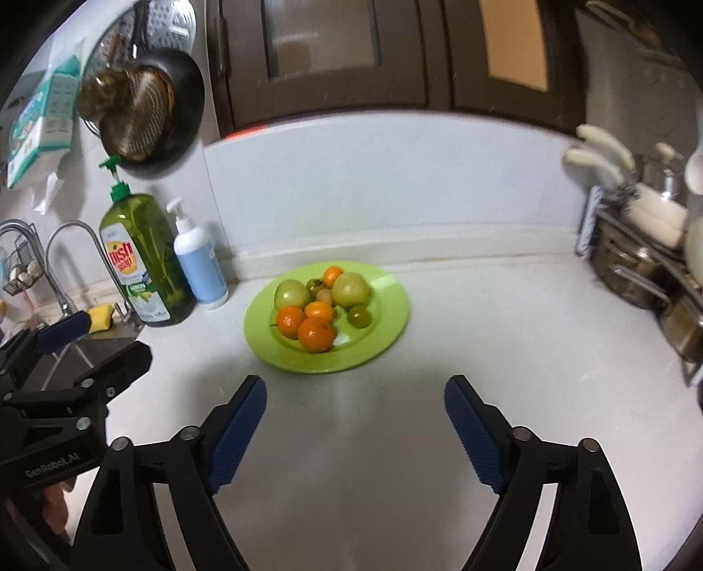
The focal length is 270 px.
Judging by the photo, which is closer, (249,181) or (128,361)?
(128,361)

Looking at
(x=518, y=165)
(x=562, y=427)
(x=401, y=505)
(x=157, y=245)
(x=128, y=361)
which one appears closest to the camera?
(x=128, y=361)

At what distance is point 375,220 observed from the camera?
43.2cm

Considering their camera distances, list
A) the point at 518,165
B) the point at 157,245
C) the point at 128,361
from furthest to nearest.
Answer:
the point at 518,165 → the point at 157,245 → the point at 128,361

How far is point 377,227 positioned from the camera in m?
0.44

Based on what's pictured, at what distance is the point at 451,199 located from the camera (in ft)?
1.35

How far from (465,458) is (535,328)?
0.702 feet

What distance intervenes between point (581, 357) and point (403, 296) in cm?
26.8

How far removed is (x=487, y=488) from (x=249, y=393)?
0.705 feet

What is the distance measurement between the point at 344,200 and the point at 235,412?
1.249ft

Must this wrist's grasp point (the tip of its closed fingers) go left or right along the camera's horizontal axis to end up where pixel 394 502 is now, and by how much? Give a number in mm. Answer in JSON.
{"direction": "right", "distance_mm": 31}

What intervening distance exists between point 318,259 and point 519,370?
351 millimetres

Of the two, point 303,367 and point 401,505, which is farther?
point 303,367

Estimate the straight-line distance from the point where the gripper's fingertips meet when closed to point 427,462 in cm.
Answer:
14.5

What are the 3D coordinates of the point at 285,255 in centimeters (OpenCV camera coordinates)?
(-11.9, -7.8, 44.8)

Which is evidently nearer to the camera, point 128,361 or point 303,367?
point 128,361

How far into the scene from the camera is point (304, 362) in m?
0.29

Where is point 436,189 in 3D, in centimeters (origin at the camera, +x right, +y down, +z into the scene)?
(13.3, -18.2, 40.1)

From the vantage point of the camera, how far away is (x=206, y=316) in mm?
397

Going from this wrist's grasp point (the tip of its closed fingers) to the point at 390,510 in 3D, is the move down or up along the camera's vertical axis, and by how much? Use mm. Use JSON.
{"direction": "down", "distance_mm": 135}

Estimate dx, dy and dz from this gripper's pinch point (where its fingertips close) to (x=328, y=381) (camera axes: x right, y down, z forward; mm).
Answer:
(-30, 51, 158)

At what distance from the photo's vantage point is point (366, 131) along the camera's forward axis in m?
0.34

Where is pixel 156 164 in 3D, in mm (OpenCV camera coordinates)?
(-322, -222, 308)

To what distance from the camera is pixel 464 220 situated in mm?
435

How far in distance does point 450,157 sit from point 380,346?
1.018 feet

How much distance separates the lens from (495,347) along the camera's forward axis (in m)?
0.30

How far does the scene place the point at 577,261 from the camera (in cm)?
43.6
